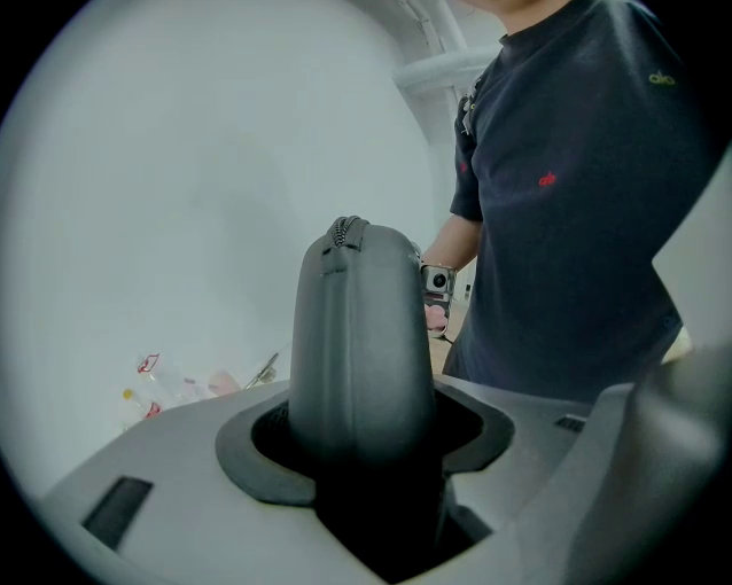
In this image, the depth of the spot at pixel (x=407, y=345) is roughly 7 cm.
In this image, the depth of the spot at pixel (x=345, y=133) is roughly 62 cm.
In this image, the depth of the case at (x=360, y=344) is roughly 7 cm.
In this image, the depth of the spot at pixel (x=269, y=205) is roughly 47 cm.
